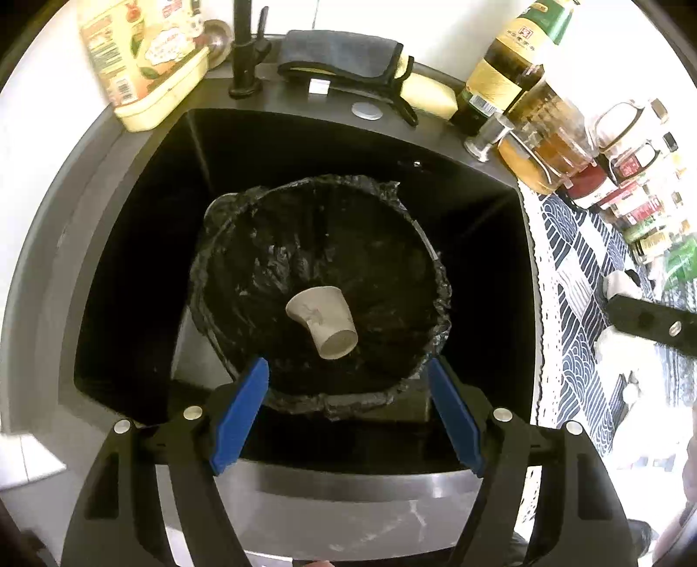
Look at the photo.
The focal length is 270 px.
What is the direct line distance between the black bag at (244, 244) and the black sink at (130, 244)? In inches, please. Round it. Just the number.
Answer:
5
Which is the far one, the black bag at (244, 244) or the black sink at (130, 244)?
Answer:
black bag
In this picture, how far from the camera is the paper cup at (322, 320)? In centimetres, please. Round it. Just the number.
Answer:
31
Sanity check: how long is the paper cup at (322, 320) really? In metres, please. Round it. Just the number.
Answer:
0.10
